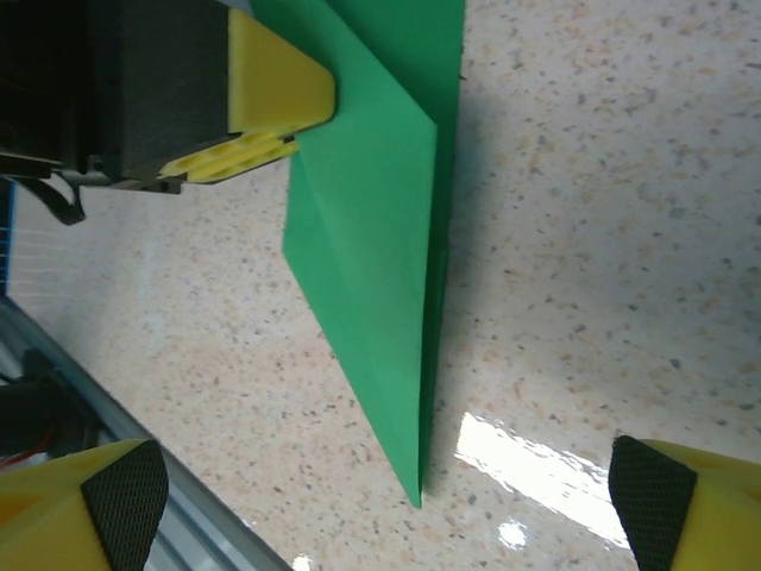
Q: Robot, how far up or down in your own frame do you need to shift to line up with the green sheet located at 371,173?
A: The gripper's vertical error to the green sheet located at 371,173, expressed in its own frame, is 38 mm up.
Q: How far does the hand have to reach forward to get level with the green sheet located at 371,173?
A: Depth-wise, along the approach, the green sheet located at 371,173 lies in front of the fingers by 91 mm.
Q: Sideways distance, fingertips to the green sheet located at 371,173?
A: Laterally, the green sheet located at 371,173 lies away from the gripper tips by 5 mm left.
